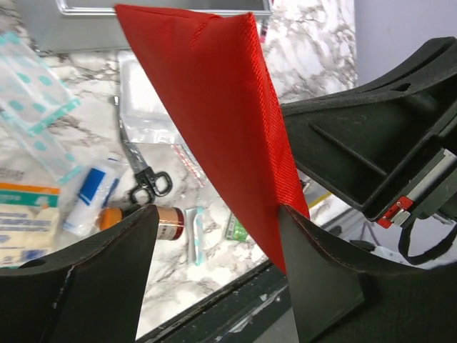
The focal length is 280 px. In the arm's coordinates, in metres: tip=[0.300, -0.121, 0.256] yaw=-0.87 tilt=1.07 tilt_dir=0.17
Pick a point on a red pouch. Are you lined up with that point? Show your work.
Red pouch: at (202, 61)
Going straight down, the gripper lands at: (91, 190)
Offset right in the image ~ -0.023 m (measured parallel to the ground, though from here the point appears right of the landing spot)
Offset up in the image ~ 0.068 m
Image right, in the arm's axes = (cos(yaw), sin(yaw)) = (cos(-0.87), sin(-0.87)) = (0.645, -0.764)
Image up, in the arm's axes = (-sin(yaw), cos(yaw)) = (0.764, 0.645)
Move = offset right * image right + offset up * image up = -0.023 * (0.645, -0.764) + 0.068 * (0.764, 0.645) = (0.037, 0.061) m
Target = tip + move = (0.300, -0.121) + (0.037, 0.061) = (0.337, -0.060) m
Distance to move = sqrt(0.037**2 + 0.061**2) = 0.071 m
Lined up (within 0.02 m)? 0.071 >= 0.02, so no
